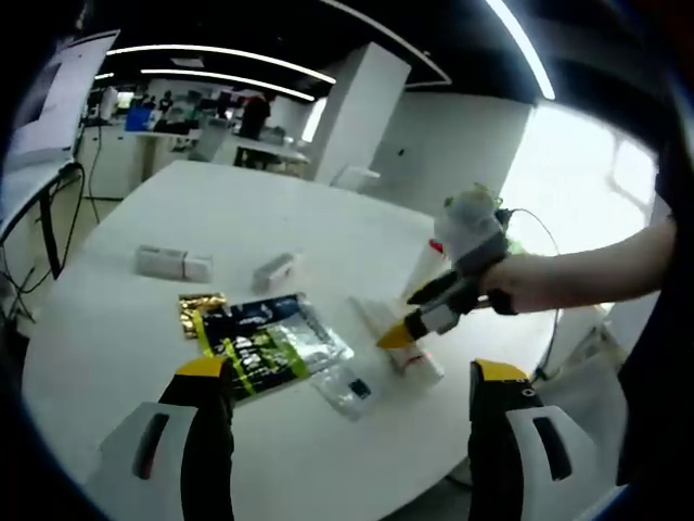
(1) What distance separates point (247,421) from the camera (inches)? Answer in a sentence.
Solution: Seen from the camera, point (247,421) lies at a depth of 5.8 inches.
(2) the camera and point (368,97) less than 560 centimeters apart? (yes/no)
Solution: Yes.
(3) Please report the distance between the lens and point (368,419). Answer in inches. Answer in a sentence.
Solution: From the viewpoint of this photo, point (368,419) is 7.5 inches away.
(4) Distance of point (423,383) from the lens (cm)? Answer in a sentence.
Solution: Point (423,383) sits 25.5 centimeters from the camera.
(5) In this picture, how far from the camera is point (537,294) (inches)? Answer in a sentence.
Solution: Point (537,294) has a depth from the camera of 6.5 inches.
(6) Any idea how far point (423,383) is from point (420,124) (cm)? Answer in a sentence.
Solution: Between point (423,383) and point (420,124), the distance is 371.8 centimeters.
